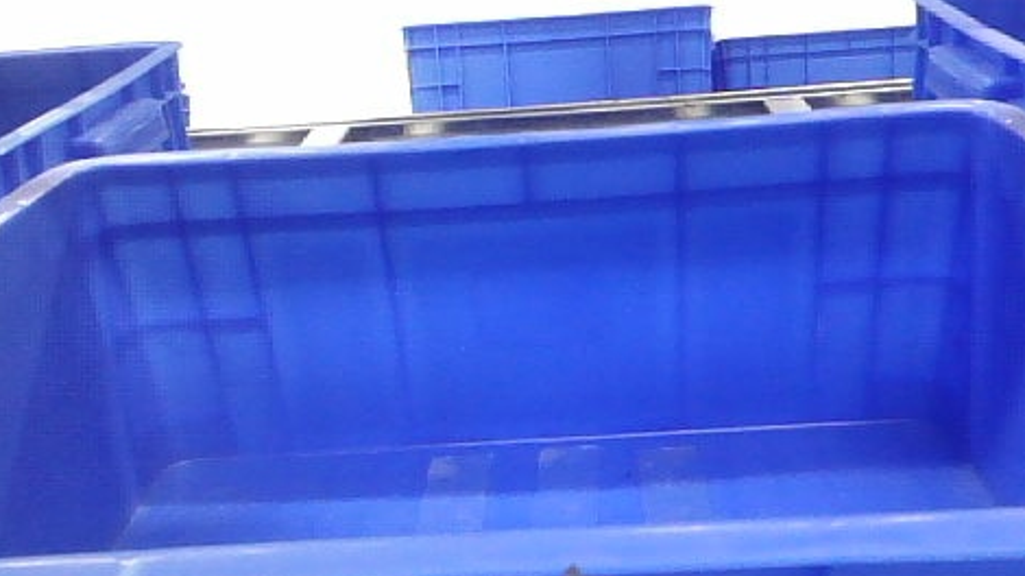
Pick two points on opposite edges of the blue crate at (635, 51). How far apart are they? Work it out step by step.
Real span ≈ 40.4 cm
Edges: (409, 70), (709, 49)
Apparent span = √((709 - 409)² + (70 - 49)²) = 301 px
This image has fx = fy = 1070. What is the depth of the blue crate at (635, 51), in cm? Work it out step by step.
Depth = focal length · real span / apparent span = 1070 · 40.4 / 301 = 143.6 cm
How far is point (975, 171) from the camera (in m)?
0.468
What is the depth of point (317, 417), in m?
0.535
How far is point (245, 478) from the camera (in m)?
0.528
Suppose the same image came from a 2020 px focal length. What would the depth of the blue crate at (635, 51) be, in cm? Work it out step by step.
Depth = focal length · real span / apparent span = 2020 · 40.4 / 301 = 271.1 cm
